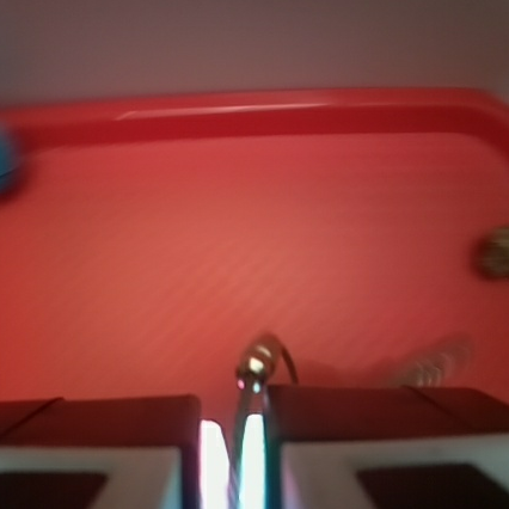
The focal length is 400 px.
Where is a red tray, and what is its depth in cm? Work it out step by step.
Pixel: (172, 227)
Edges: (185, 99), (220, 421)
Span in the image = √((220 - 185)² + (421 - 99)²) = 324 px
Real span ≈ 17.3 cm
Distance from the camera = focal length × real span / span in the image = 400 × 17.3 / 324 = 21.4 cm
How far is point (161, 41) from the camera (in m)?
0.17
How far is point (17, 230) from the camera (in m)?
0.22
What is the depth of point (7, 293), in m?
0.22
